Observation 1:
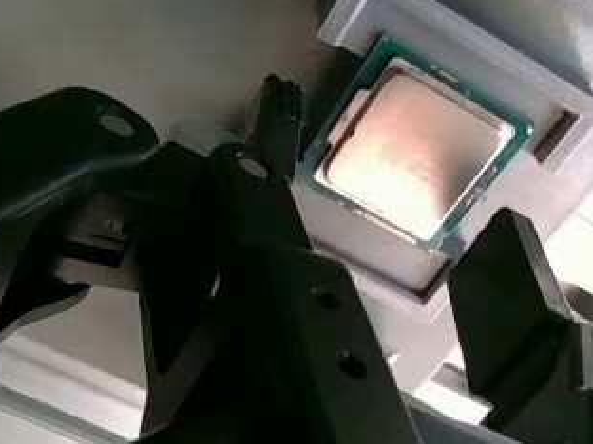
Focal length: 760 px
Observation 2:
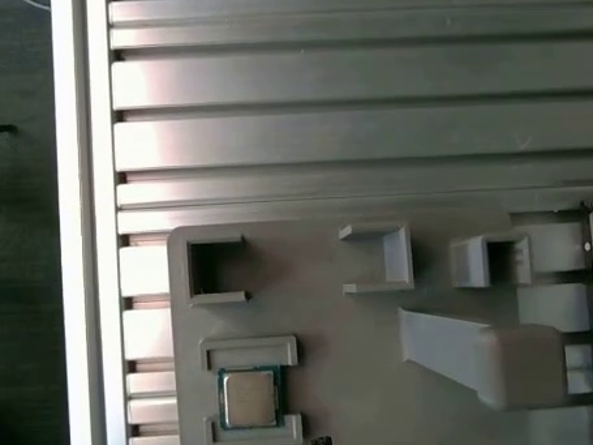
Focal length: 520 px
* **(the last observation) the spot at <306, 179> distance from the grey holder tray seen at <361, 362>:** 0.121 meters
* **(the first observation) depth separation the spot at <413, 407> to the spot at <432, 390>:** 0.130 meters
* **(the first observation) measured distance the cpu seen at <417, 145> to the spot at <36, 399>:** 0.148 meters
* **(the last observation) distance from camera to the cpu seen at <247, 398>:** 0.298 meters
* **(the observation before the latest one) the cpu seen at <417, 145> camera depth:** 0.154 meters
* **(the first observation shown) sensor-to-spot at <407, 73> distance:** 0.147 meters
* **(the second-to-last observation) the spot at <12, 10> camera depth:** 0.162 meters
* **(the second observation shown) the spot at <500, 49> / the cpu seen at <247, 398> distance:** 0.279 meters
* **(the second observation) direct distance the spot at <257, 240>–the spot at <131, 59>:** 0.146 meters
